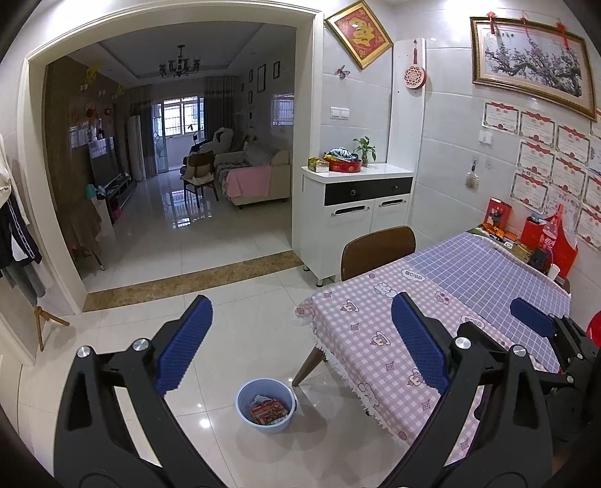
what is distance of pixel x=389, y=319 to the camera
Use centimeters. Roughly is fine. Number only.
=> 59
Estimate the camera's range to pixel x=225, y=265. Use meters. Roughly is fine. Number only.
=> 1.96
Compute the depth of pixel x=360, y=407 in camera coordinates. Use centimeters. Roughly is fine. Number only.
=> 89
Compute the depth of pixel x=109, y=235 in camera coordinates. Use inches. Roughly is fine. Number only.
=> 92
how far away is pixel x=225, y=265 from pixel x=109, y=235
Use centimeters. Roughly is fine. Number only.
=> 198
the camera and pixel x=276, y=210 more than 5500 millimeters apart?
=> no
